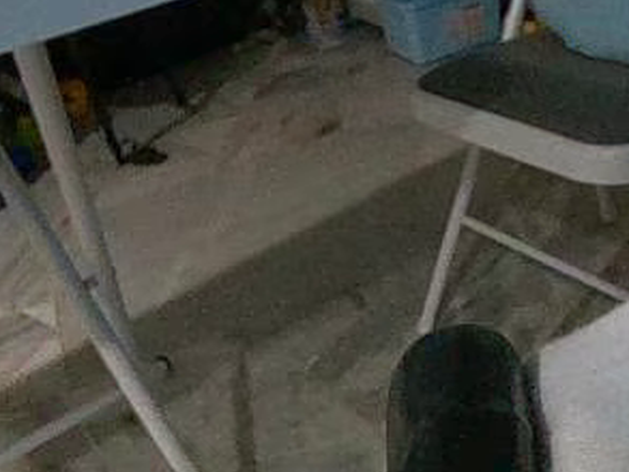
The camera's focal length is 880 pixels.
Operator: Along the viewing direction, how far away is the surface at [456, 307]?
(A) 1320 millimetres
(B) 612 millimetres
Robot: (A)
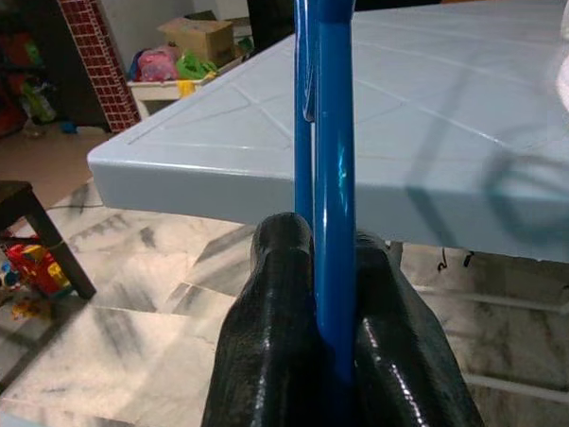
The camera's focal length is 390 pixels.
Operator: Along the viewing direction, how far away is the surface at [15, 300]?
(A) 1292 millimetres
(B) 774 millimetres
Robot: (A)
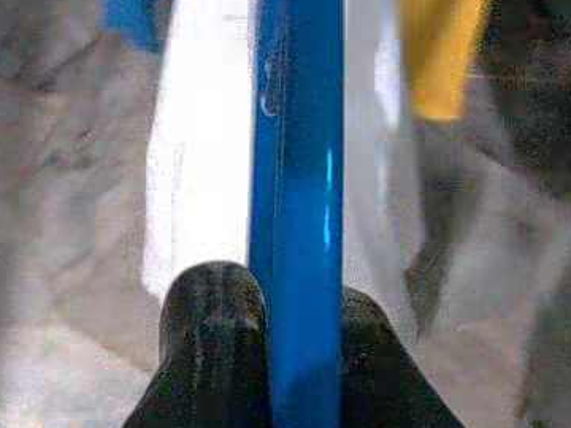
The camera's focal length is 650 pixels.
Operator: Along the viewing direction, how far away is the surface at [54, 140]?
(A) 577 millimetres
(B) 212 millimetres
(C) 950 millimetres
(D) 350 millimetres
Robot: (C)
